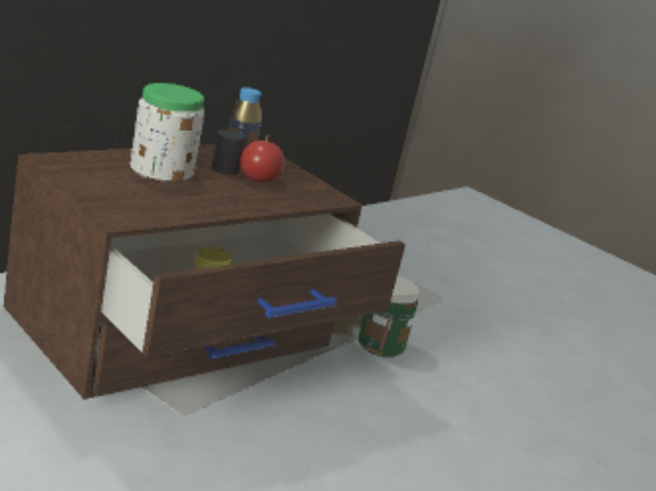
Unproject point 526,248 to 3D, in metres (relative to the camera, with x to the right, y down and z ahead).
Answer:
(0.409, 0.006, 2.100)

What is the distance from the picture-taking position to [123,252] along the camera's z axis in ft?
4.55

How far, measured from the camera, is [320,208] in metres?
1.39

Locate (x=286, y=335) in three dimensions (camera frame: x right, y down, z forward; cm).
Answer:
(-6.0, 12.9, 143.7)

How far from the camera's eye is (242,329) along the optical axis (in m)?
1.23

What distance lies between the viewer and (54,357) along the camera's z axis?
51.63 inches

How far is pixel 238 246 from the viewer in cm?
148.9

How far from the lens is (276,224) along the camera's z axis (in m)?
1.56

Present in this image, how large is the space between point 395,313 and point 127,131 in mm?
677

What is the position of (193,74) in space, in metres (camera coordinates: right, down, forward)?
(-0.260, -0.331, 1.922)

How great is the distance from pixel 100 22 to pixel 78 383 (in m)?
0.72

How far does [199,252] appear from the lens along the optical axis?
139.4 cm

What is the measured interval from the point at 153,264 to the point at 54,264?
14.4 centimetres

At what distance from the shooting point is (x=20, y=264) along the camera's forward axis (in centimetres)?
136.3

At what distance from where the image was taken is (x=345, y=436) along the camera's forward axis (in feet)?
4.32
